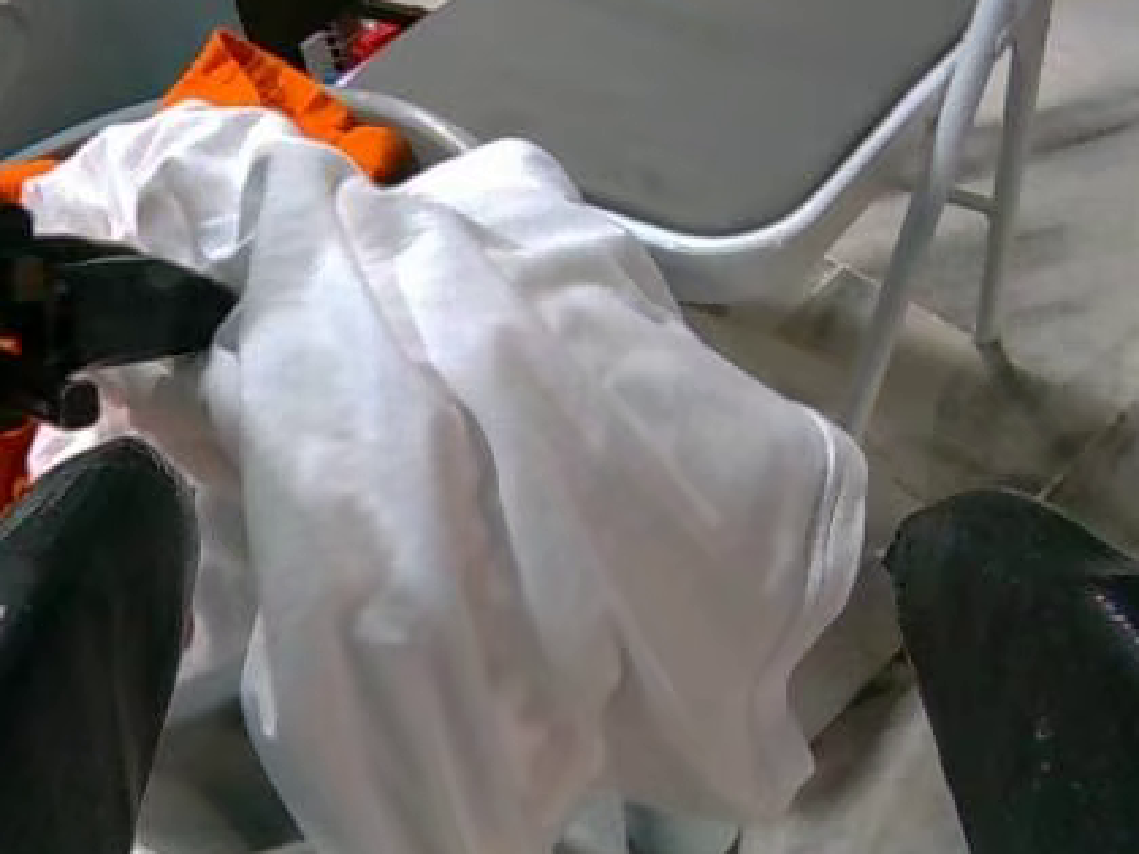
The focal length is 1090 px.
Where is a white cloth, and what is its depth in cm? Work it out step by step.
Pixel: (538, 546)
Endpoints: (247, 711), (725, 363)
Size in the image = √((725 - 247)² + (711 - 363)²) = 591 px
Real size ≈ 18.0 cm
Distance = focal length × real size / size in the image = 1090 × 18.0 / 591 = 33.2 cm
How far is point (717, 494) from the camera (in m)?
0.333
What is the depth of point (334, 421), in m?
0.293
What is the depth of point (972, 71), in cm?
66.1
